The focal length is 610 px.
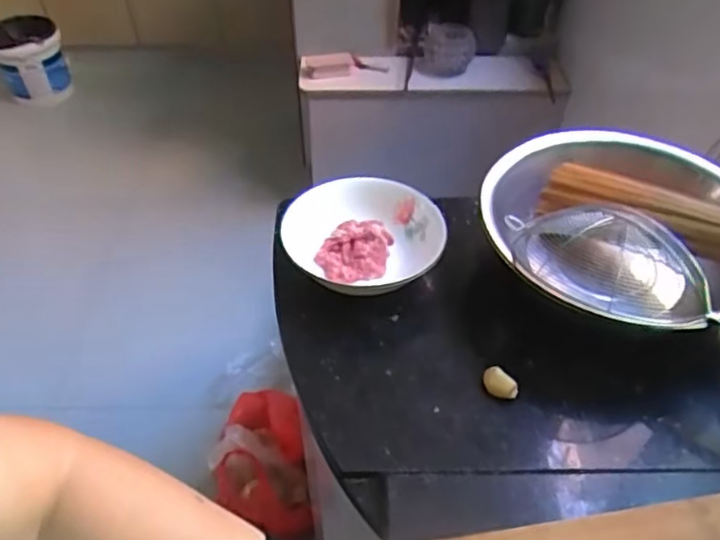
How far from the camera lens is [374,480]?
52.4 centimetres

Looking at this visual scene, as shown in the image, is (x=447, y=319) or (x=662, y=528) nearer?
(x=662, y=528)

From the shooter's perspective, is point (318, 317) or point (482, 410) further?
point (318, 317)

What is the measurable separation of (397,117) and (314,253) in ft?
3.66

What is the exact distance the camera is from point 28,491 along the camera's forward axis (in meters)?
0.31

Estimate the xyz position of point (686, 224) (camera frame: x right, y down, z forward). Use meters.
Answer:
(0.312, -0.043, 0.593)

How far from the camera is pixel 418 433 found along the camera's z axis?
1.790 ft

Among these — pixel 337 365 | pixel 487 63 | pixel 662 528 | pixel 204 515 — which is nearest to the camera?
pixel 204 515

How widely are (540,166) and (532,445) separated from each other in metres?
0.33

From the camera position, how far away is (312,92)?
1.67 m

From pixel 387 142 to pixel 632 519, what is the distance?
1.42 m

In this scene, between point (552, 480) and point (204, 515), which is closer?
point (204, 515)

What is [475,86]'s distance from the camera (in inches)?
64.18

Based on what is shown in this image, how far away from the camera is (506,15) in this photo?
5.465 ft

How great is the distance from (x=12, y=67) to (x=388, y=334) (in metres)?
2.52

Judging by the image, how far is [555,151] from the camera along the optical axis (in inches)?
28.12

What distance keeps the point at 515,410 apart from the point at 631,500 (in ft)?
0.38

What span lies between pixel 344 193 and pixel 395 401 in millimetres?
257

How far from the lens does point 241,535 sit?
0.38m

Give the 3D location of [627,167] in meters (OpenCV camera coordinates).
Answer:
(0.296, -0.113, 0.689)

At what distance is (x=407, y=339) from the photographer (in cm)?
62.8

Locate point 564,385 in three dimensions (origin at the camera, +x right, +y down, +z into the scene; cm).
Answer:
(19.2, 10.8, 57.5)

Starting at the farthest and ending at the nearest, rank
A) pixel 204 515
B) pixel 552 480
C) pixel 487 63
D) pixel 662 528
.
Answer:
pixel 487 63, pixel 552 480, pixel 662 528, pixel 204 515
